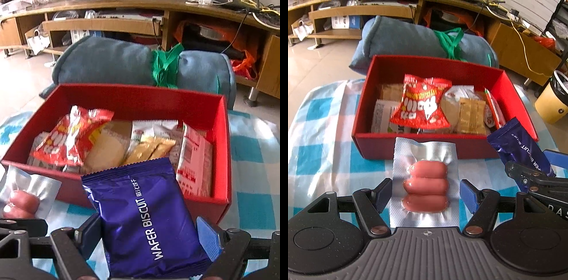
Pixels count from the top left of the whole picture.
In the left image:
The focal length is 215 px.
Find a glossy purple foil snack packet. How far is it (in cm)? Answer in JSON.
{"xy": [147, 216], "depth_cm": 13.7}
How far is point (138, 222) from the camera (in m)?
0.134
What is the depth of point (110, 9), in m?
0.760
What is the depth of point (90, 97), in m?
0.343
